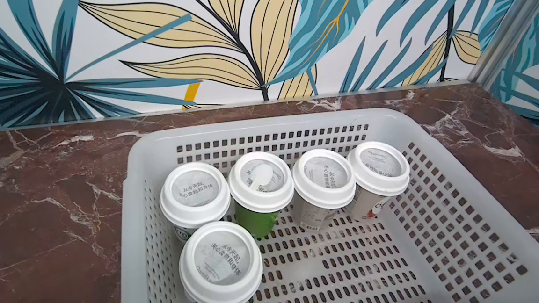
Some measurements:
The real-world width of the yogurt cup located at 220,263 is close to 7.2 centimeters.
